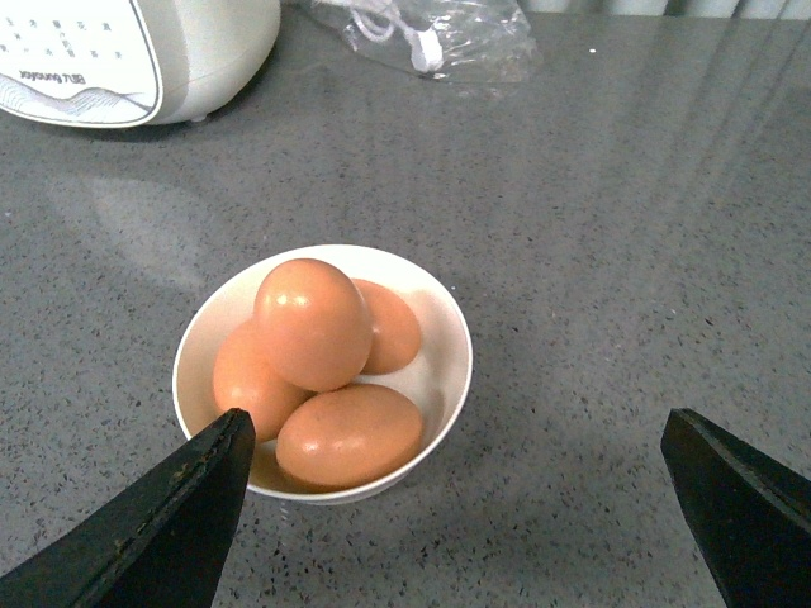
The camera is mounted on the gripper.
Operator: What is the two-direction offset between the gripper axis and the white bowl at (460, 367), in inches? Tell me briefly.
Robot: It's 0.5 inches to the right and 2.0 inches down.
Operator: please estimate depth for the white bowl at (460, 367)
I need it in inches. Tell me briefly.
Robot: The depth at the white bowl at (460, 367) is 7.9 inches.
